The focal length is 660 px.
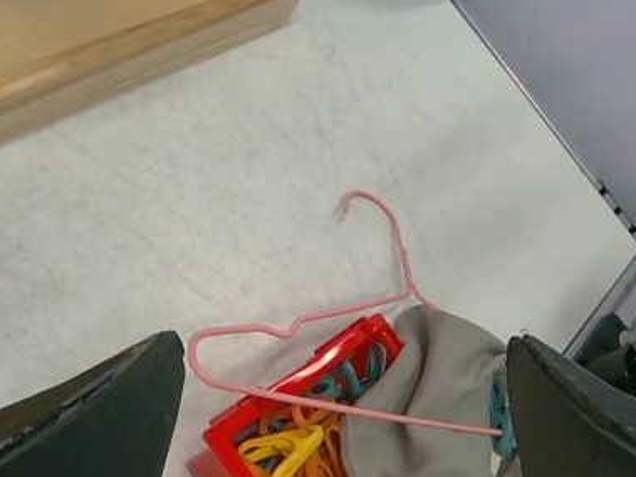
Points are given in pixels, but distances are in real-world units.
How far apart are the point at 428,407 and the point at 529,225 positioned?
305 mm

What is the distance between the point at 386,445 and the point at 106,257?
217mm

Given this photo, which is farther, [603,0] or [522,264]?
[603,0]

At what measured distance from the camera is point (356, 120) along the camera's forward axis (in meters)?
0.606

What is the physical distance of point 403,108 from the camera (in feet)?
2.117

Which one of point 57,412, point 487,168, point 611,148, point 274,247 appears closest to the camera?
point 57,412

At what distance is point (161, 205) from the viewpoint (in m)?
0.473

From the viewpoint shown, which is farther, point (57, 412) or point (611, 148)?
point (611, 148)

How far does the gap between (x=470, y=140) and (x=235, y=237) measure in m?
0.302

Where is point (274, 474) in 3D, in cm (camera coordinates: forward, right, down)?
(37.5, -2.5, 13.5)

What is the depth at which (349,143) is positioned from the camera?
1.934 ft

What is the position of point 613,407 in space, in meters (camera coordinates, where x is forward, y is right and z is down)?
(0.095, 0.044, 0.025)

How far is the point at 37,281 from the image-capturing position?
41.1 cm

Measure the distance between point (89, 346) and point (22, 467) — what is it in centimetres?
34.2

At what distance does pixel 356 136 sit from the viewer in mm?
596

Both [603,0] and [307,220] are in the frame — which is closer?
[307,220]

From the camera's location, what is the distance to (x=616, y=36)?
0.731 metres

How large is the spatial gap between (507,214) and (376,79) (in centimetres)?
18.5

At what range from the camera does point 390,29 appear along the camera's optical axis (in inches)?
27.13

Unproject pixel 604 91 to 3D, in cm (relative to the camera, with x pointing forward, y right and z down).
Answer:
(76.6, 34.0, -17.5)

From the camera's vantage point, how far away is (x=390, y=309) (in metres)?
0.528

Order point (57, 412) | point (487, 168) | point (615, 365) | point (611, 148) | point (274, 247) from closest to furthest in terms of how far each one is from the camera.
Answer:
1. point (57, 412)
2. point (274, 247)
3. point (615, 365)
4. point (487, 168)
5. point (611, 148)

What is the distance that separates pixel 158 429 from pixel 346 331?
0.281 metres
